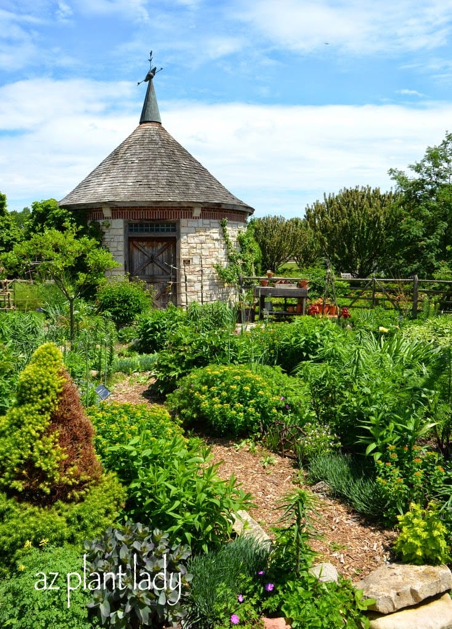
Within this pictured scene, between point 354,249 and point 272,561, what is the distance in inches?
1007

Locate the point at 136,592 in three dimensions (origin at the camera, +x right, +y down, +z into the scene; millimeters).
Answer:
(-479, 1485, 2730)

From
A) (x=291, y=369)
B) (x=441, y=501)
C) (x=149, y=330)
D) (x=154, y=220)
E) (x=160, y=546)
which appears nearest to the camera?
(x=160, y=546)

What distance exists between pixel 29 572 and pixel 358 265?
26.6 meters

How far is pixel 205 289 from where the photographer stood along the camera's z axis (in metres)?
14.3

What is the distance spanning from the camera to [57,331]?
764cm

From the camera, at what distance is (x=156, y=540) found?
298 centimetres

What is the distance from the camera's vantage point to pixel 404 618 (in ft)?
10.1

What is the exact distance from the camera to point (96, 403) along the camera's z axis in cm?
559

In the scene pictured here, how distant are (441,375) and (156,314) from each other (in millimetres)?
5299

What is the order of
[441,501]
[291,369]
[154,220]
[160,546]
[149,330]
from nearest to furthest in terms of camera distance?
[160,546], [441,501], [291,369], [149,330], [154,220]

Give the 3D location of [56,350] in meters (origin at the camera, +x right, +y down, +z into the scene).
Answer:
(-1.11, 0.24, 3.34)

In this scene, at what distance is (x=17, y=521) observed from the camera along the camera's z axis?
9.66ft

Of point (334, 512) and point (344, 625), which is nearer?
point (344, 625)

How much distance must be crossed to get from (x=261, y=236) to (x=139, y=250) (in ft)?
56.9

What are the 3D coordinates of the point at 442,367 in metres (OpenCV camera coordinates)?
(2.00, 0.49, 4.72)

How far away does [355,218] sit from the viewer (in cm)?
2695

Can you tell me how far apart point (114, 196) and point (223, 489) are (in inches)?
452

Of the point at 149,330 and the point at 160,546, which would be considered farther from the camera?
the point at 149,330

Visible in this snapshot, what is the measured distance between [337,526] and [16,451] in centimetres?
238

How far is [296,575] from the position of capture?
3.10m

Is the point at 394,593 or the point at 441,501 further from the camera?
the point at 441,501

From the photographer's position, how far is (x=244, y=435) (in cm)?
539
